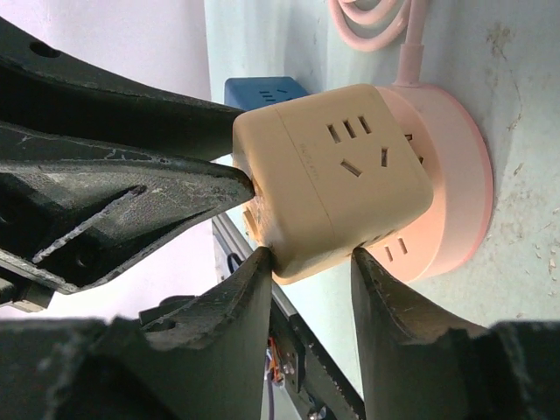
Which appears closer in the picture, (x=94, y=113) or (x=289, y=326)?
(x=94, y=113)

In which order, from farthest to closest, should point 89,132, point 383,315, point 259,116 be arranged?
point 89,132 → point 259,116 → point 383,315

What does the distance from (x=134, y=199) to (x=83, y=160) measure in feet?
0.07

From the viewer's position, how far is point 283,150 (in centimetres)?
12.5

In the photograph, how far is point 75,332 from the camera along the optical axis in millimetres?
37

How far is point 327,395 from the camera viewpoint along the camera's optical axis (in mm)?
358

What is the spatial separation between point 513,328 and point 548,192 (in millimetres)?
128

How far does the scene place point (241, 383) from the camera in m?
0.08

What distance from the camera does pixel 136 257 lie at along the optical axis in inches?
5.80

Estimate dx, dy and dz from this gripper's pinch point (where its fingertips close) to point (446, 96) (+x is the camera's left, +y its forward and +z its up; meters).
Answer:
(-0.063, 0.016, 0.070)

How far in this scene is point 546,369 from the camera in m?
0.03

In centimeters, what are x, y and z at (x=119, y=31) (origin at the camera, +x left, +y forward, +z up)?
(23.5, 57.4, 26.2)

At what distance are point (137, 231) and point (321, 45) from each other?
7.58 inches

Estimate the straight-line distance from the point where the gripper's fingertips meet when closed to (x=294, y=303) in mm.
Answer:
273

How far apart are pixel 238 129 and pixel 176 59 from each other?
552mm

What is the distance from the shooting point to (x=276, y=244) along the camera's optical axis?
0.13 metres

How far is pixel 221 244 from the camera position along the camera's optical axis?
2.270 ft

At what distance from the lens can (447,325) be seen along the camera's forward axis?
7.1 cm

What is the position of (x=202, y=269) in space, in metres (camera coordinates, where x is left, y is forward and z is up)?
(0.157, 0.790, -0.121)

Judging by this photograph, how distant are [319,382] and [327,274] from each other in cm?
12.8

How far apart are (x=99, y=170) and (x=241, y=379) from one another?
7.9cm

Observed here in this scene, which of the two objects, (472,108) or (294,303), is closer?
(472,108)

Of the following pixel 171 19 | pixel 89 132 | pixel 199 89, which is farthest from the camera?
pixel 199 89

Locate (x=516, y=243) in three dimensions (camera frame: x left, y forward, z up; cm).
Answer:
(-9.8, 14.7, -1.4)

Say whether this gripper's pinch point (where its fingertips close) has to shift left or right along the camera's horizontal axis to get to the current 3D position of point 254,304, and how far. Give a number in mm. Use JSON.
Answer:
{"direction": "left", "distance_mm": 19}

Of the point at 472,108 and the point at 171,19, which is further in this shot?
the point at 171,19

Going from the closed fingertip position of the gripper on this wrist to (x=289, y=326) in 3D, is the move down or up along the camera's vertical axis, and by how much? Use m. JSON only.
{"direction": "down", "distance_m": 0.112}
